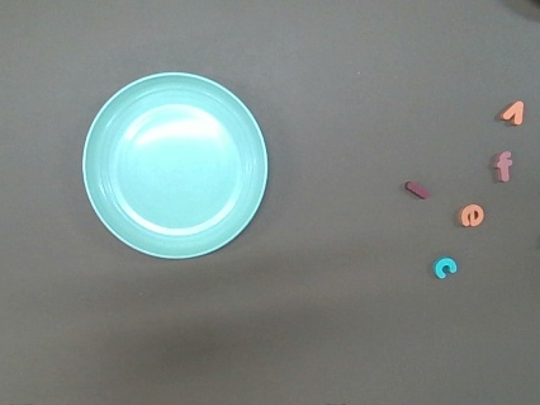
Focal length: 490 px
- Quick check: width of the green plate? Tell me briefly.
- Maybe 19.8 centimetres.
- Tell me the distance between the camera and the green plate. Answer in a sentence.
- The green plate sits about 54.5 centimetres away.
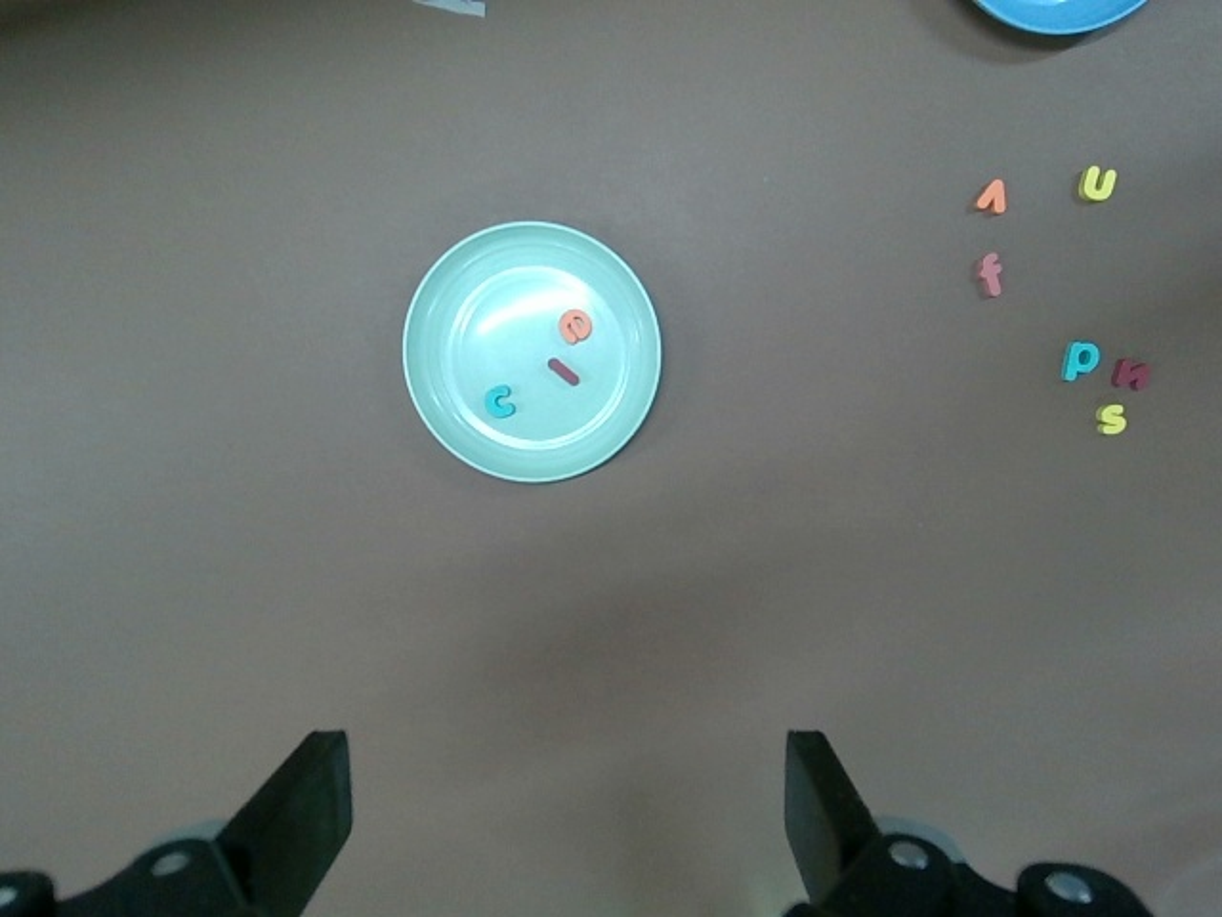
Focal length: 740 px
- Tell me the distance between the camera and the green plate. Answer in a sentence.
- The green plate sits about 57.7 centimetres away.
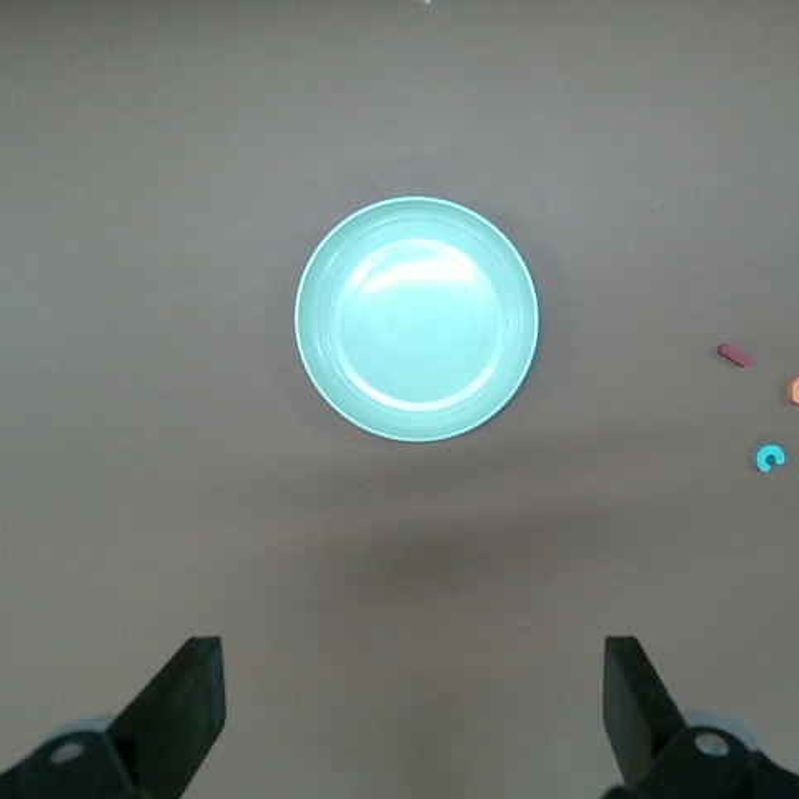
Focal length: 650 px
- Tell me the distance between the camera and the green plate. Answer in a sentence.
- The green plate sits about 54.3 centimetres away.
